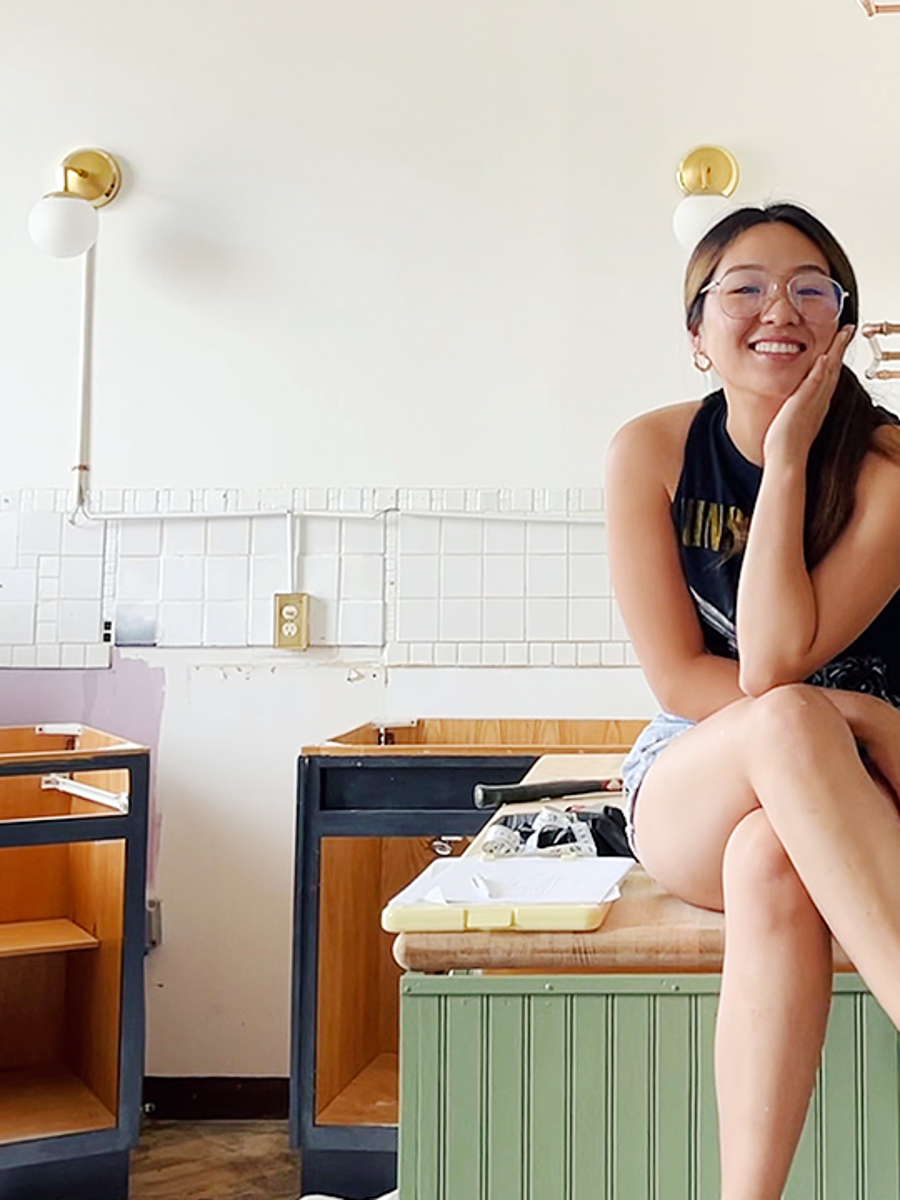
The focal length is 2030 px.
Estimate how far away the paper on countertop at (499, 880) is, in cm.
240.2
